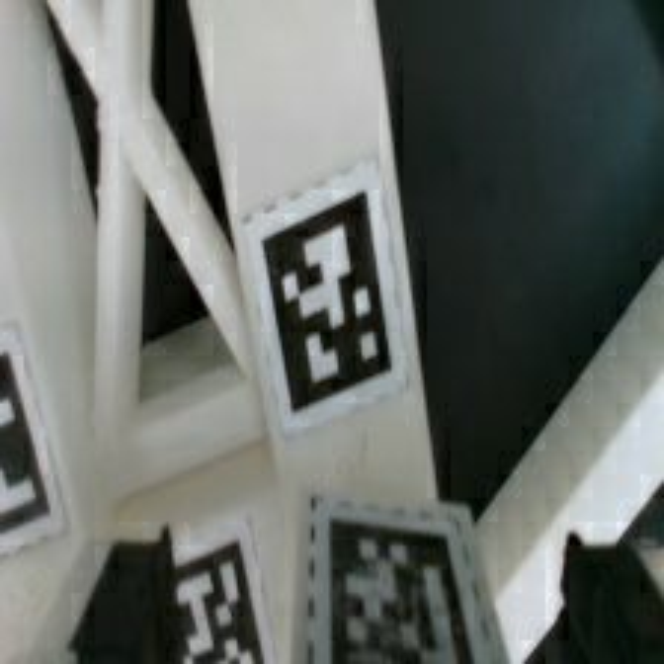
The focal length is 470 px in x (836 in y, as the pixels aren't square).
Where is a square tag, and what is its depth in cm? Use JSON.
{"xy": [324, 274], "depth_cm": 8.7}
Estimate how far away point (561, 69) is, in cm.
17.6
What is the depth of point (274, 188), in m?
0.084
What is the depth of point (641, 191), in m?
0.184
